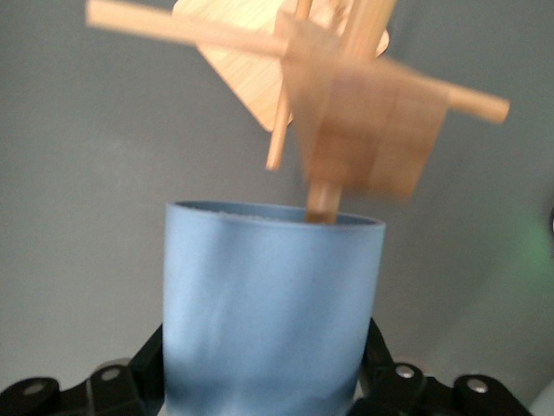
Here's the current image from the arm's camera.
How much more distant from the viewpoint is the surface at (145, 335) than the cup at (270, 309) (cm)? Answer in JSON. -> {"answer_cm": 49.5}
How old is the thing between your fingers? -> I can't tell its age.
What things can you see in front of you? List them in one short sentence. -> I can see a light blue cup, black gripper fingers, and a wooden rack with pegs against a grey background.
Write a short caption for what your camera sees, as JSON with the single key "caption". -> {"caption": "A light blue cup between black gripper fingers, with a blurred wooden rack behind it"}
Estimate, in the real 3D scene, the distance from the surface at (526, 102) to the surface at (159, 47). (in cm) Answer in JSON. -> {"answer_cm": 41.5}
Depth comparison between the rack peg at (325, 199) and the surface at (526, 102): which is farther? Answer in JSON. -> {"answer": "surface at (526, 102)"}
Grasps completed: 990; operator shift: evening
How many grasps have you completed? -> 990 grasps
Not the pixel distance, the real one: how far is the rack peg at (325, 199) from the cup at (270, 309) (cm)? Answer in JSON. -> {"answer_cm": 3.3}
